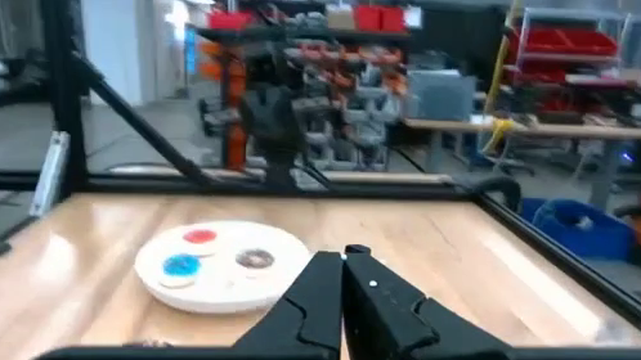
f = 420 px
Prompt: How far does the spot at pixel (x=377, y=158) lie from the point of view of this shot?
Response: 235.0 centimeters

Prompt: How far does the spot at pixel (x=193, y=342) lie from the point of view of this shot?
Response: 35.0 centimeters

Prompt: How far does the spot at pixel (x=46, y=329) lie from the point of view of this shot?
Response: 35.2 centimeters

